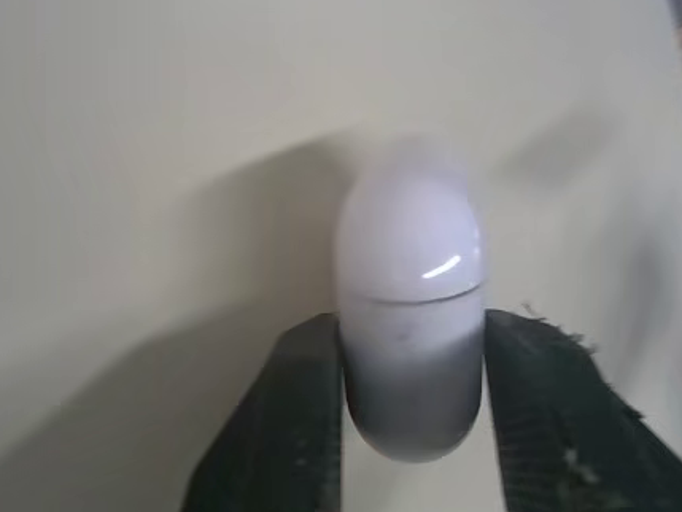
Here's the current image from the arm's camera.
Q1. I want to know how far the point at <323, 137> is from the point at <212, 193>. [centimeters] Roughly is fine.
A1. around 3 centimeters

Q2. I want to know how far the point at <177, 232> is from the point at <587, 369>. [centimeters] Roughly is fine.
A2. around 6 centimeters

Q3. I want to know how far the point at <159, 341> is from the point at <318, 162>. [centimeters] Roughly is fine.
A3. around 4 centimeters

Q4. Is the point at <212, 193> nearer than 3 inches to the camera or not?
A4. no

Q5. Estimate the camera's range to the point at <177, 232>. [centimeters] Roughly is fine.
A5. around 9 centimeters

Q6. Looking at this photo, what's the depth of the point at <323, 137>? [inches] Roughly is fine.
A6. around 5 inches

